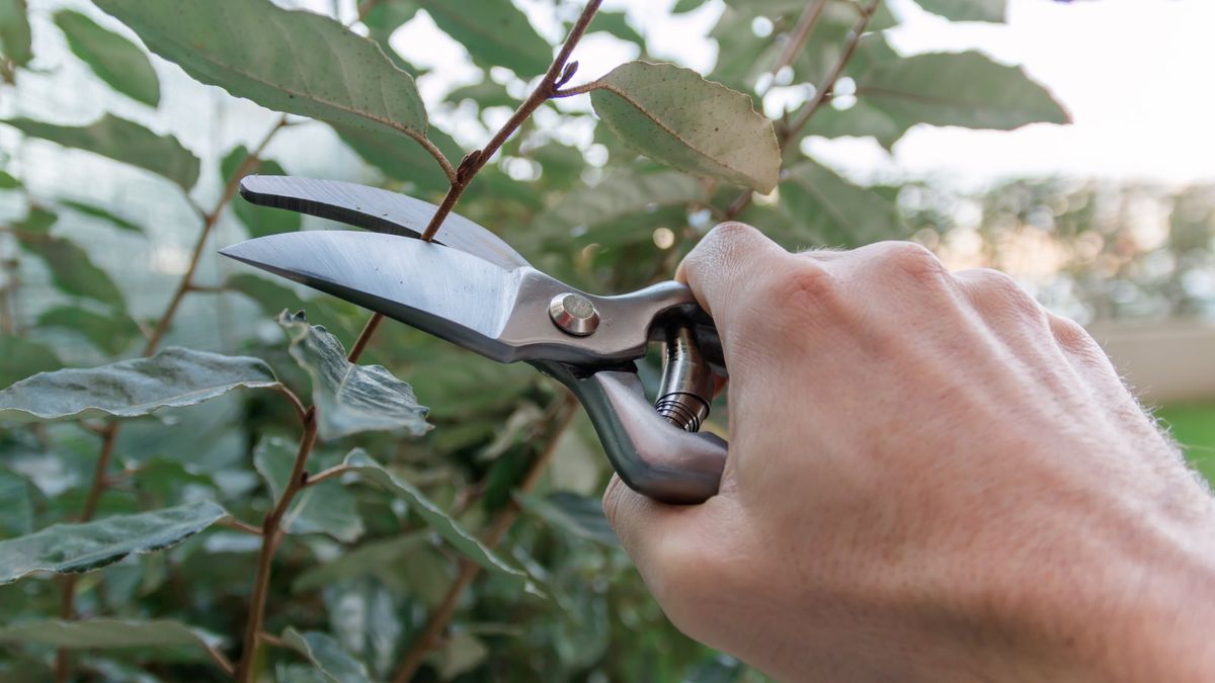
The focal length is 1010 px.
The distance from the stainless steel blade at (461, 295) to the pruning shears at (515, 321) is 1.4 cm.
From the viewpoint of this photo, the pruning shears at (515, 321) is 22.9 cm away.
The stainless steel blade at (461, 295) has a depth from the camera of 22.4 cm.
